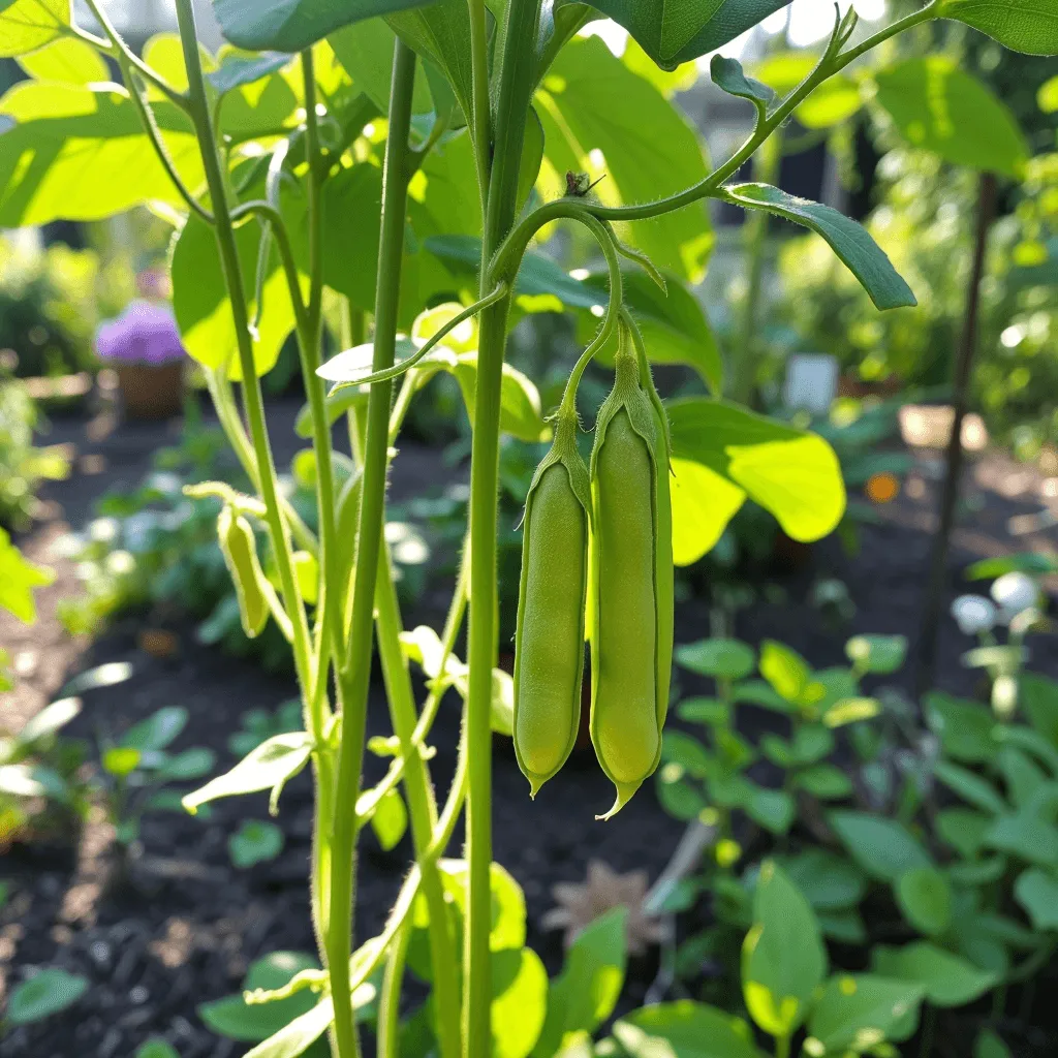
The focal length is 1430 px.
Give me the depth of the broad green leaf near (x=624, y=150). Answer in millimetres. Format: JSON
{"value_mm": 346}
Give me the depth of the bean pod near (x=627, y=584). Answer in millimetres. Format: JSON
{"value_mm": 281}
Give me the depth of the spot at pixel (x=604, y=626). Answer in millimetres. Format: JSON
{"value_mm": 282}
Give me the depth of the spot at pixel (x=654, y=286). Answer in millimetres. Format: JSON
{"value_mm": 348}
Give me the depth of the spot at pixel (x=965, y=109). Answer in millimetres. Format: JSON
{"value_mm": 431}
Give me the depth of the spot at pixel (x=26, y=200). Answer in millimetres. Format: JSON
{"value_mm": 347}
